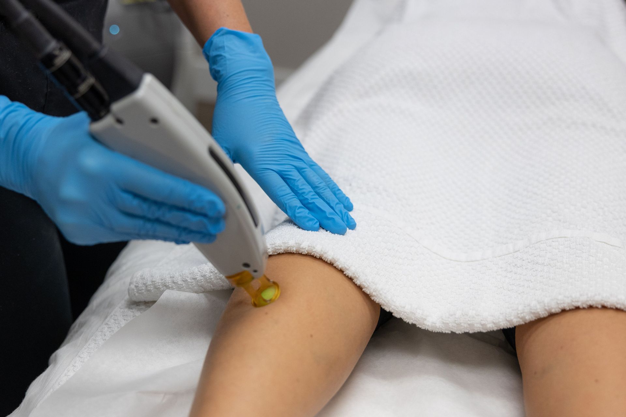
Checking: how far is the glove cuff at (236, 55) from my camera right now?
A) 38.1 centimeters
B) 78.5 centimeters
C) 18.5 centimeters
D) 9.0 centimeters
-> B)
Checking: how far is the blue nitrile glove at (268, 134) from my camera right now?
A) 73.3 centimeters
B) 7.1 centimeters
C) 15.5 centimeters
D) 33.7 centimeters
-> A)
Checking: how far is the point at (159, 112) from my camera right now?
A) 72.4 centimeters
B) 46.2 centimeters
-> B)
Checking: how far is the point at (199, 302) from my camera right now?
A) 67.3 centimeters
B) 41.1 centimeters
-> A)
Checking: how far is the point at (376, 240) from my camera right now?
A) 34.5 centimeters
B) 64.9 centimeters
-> B)
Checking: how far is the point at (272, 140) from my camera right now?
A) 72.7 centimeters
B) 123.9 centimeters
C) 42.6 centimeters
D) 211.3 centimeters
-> A)
